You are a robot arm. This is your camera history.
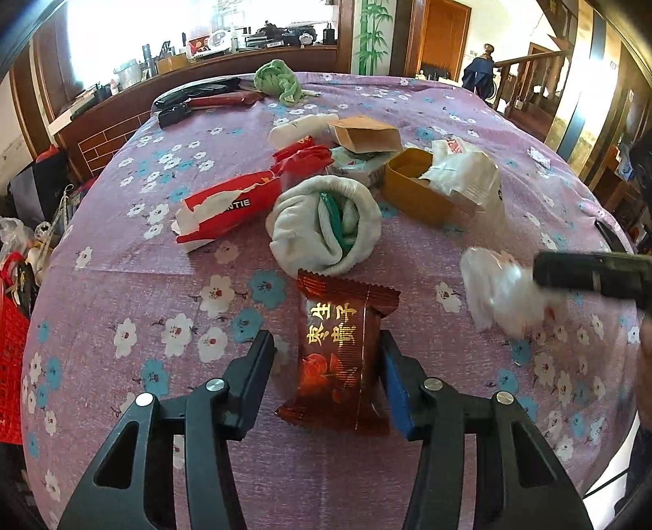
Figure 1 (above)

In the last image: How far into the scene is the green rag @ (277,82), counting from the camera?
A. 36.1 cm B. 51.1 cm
A

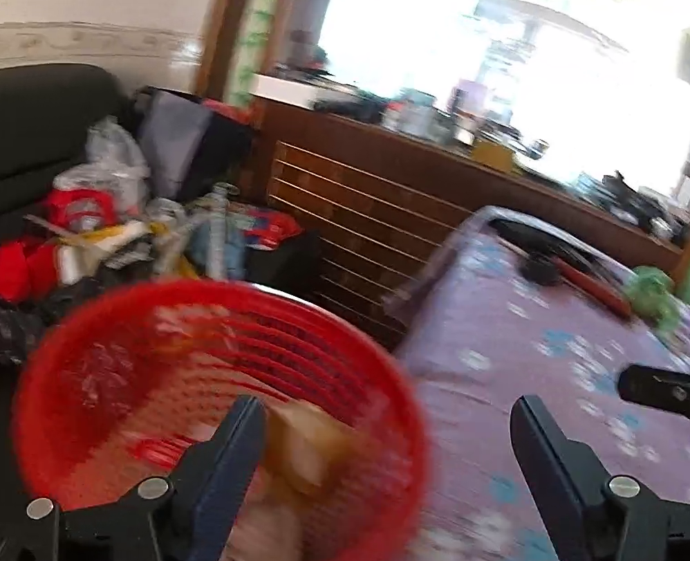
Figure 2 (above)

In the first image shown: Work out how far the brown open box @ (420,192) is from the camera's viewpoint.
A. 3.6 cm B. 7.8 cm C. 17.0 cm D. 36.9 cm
C

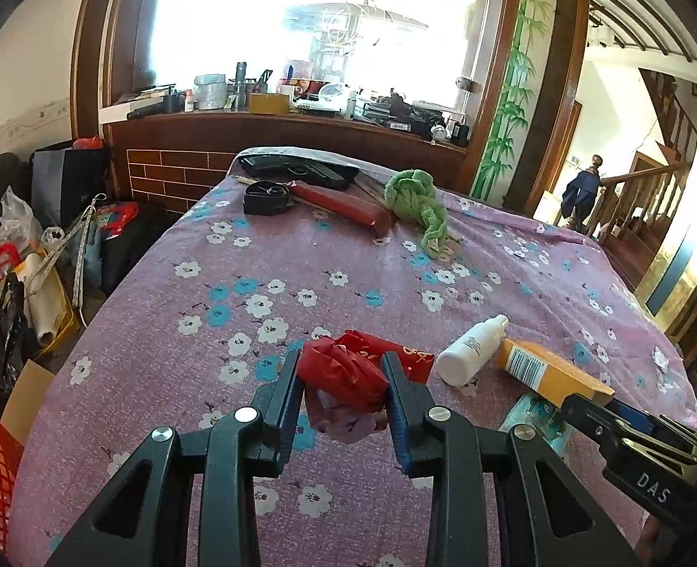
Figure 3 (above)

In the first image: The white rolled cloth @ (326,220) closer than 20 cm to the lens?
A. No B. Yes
B

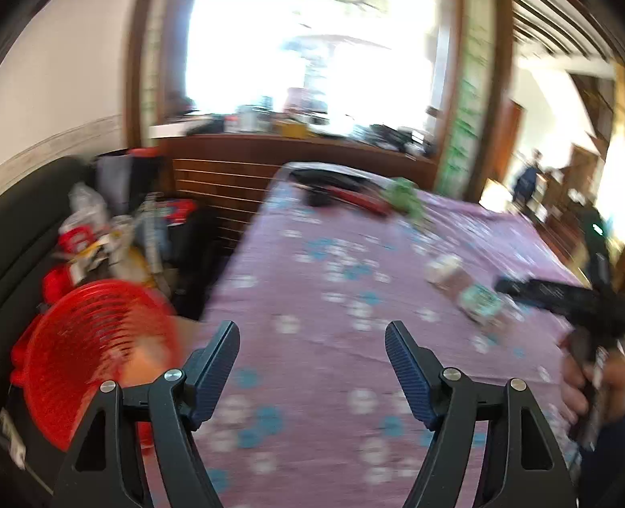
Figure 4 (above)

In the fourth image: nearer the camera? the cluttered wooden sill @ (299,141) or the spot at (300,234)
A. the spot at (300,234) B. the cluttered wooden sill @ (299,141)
A

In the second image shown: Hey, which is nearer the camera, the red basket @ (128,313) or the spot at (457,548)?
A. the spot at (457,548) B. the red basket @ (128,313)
A

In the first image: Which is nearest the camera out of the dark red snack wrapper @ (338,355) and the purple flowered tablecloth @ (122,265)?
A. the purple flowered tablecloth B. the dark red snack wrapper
B

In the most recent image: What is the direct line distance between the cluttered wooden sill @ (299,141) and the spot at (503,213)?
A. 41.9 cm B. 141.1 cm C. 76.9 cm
C

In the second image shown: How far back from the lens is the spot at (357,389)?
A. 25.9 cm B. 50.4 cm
A

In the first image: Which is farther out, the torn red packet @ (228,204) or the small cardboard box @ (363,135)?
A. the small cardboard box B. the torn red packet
A

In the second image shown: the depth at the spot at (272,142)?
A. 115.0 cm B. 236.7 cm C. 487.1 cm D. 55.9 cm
A

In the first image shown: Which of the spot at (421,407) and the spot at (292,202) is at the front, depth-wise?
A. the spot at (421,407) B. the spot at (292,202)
A

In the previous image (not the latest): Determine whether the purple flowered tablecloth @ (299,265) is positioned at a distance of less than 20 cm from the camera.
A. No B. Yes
A

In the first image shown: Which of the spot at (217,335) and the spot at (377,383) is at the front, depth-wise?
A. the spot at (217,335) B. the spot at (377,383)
B

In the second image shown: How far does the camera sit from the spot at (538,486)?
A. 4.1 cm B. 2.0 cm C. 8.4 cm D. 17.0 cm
C

